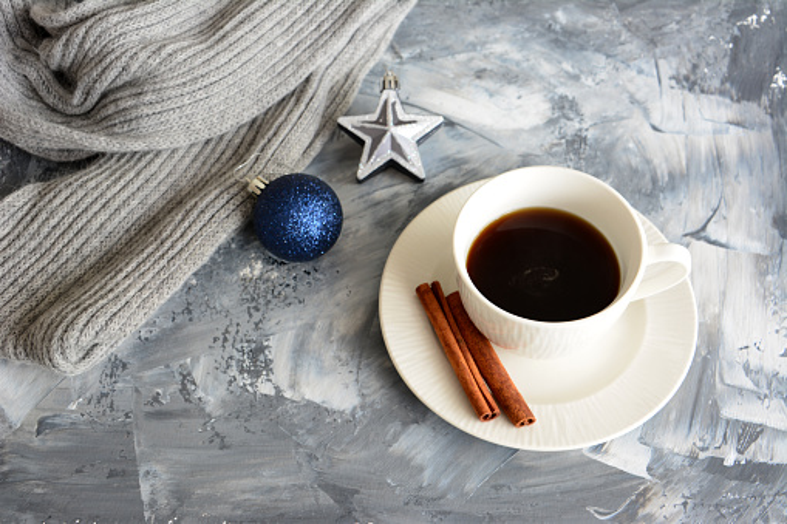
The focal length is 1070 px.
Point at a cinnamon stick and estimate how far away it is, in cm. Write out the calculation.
Pixel: (453, 351)
Edge pixels: (421, 285), (487, 419)
Apparent size = √((487 - 421)² + (419 - 285)²) = 149 px
True size ≈ 7.1 cm
Distance = focal length · true size / apparent size = 1070 · 7.1 / 149 = 51.0 cm
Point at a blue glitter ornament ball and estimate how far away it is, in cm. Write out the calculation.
Pixel: (297, 217)
Edge pixels: (254, 212), (340, 223)
Apparent size = √((340 - 254)² + (223 - 212)²) = 87 px
True size ≈ 4.4 cm
Distance = focal length · true size / apparent size = 1070 · 4.4 / 87 = 54.1 cm
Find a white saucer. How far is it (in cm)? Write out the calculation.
Pixel: (545, 385)
Edge pixels: (381, 302), (674, 391)
Apparent size = √((674 - 381)² + (391 - 302)²) = 306 px
True size ≈ 14.6 cm
Distance = focal length · true size / apparent size = 1070 · 14.6 / 306 = 51.1 cm
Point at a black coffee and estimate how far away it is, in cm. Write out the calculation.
Pixel: (545, 265)
Edge pixels: (469, 252), (619, 279)
Apparent size = √((619 - 469)² + (279 - 252)²) = 152 px
True size ≈ 7.3 cm
Distance = focal length · true size / apparent size = 1070 · 7.3 / 152 = 51.4 cm
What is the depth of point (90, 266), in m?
0.564
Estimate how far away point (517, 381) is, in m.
0.510
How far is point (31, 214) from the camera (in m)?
0.570
